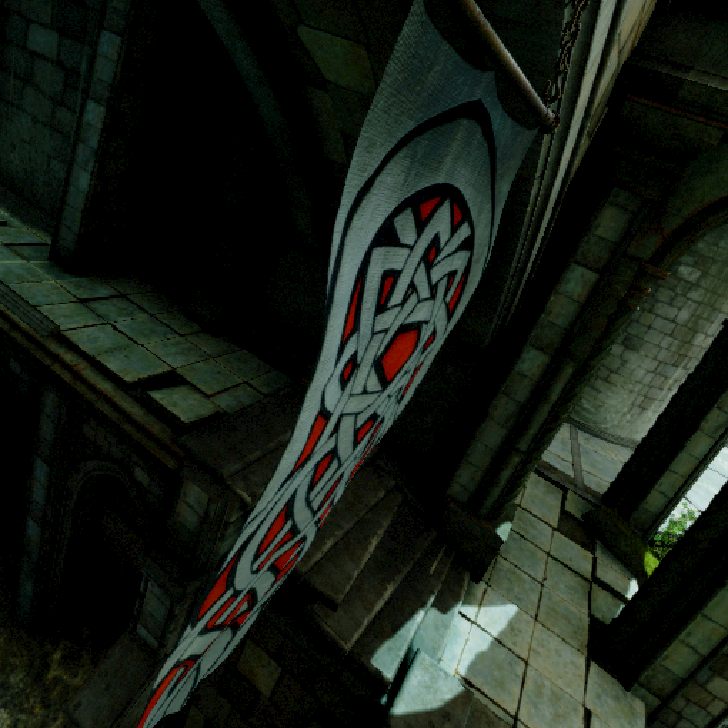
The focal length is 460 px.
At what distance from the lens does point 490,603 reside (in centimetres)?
697

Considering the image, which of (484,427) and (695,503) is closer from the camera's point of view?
(484,427)

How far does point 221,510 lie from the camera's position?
5.67 metres

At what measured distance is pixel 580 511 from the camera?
979 cm

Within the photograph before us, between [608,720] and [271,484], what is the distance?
6.82 m

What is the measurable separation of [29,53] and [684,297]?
16700 mm

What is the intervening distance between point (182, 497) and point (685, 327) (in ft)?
43.9

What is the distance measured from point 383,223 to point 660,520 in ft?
34.6

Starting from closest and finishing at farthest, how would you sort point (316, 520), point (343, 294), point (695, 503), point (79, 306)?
point (343, 294)
point (316, 520)
point (79, 306)
point (695, 503)

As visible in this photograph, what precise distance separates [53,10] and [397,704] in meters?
12.9

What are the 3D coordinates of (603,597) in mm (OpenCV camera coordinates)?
(4054, 3903, 7874)

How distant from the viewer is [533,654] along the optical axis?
6.50 m

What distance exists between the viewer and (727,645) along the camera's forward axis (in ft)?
18.9

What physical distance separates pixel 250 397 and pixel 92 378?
2168 millimetres

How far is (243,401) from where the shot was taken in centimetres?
725

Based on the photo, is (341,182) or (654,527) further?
(654,527)

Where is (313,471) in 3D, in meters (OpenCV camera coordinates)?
(-0.24, 0.52, 2.31)

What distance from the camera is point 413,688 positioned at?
5.32 meters

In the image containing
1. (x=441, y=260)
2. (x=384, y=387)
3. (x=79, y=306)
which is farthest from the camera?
(x=79, y=306)

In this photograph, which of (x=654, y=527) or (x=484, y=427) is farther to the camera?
(x=654, y=527)

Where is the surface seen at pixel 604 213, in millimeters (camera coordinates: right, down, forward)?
(2881, -1809, 5204)

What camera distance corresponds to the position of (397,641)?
565 cm

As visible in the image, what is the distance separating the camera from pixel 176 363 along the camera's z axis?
24.5 feet
